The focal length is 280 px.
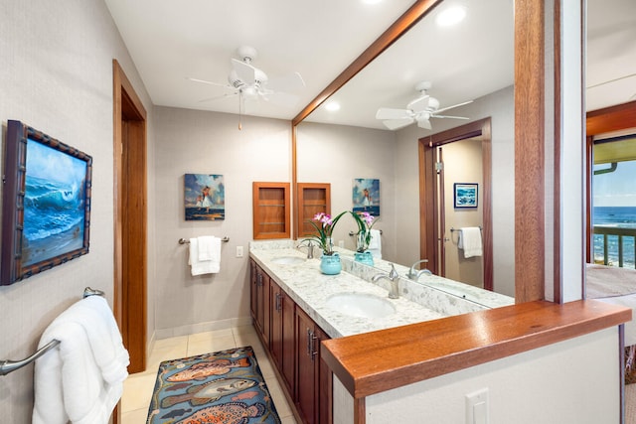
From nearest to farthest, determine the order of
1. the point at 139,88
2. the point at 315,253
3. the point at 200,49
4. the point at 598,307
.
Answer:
1. the point at 598,307
2. the point at 200,49
3. the point at 139,88
4. the point at 315,253

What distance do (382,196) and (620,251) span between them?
1.20m

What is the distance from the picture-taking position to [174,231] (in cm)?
313

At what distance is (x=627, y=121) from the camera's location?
1.05 meters

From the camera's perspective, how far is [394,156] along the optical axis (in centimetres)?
186

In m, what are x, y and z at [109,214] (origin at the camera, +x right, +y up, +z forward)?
(-1.17, -0.02, 1.59)

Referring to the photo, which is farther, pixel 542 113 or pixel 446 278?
pixel 446 278

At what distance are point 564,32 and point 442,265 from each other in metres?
1.06

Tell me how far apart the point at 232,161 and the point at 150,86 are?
1.05 m

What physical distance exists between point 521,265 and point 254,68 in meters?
2.01

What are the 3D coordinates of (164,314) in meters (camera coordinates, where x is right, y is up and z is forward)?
(-1.69, -1.13, 3.11)

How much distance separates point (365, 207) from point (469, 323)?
1.47 meters

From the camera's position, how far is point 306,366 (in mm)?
1565

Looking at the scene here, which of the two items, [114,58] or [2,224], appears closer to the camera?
[2,224]

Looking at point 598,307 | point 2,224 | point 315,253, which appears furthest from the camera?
point 315,253

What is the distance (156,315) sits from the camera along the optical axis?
3.08m

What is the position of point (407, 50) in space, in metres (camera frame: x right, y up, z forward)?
(0.54, 0.97, 1.69)

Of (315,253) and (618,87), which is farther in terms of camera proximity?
(315,253)

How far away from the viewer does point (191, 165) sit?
318 cm

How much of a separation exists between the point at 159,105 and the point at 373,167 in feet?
8.16

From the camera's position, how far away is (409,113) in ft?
5.52

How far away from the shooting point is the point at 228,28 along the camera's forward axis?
1.79 m

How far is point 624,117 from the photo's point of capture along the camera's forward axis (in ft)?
3.43
